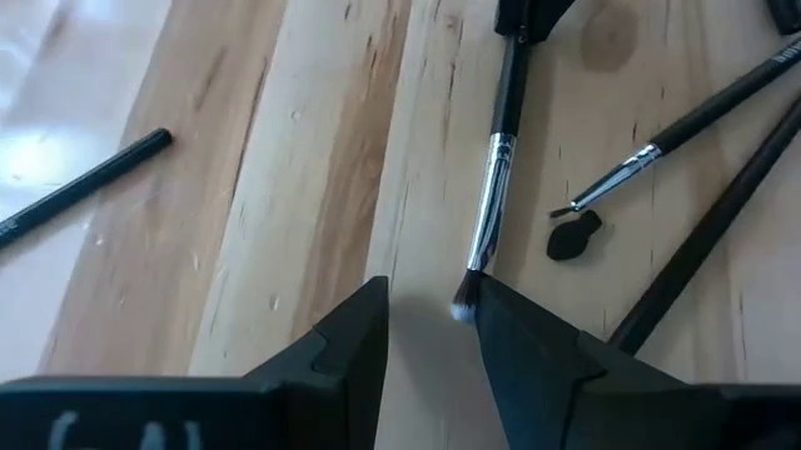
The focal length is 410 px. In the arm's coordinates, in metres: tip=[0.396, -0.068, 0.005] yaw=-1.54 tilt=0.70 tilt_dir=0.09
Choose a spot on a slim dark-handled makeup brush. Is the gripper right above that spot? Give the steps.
Slim dark-handled makeup brush: at (757, 79)
Where the gripper would land: (440, 299)
Error right in the image ≈ 0.093 m
Error up in the image ≈ 0.061 m
Image right, in the arm's axes = (cos(yaw), sin(yaw)) = (cos(-1.54), sin(-1.54)) = (0.031, -1.000)
Image up, in the arm's axes = (-sin(yaw), cos(yaw)) = (1.000, 0.031)
Move = error right × image right + error up × image up = 0.093 × (0.031, -1.000) + 0.061 × (1.000, 0.031) = (0.064, -0.091) m
Goal = tip + move = (0.396, -0.068) + (0.064, -0.091) = (0.460, -0.159) m
Length of the move = √(0.064² + (-0.091)²) = 0.111 m
Lined up (within 0.02 m)? 0.111 ≥ 0.02, so no
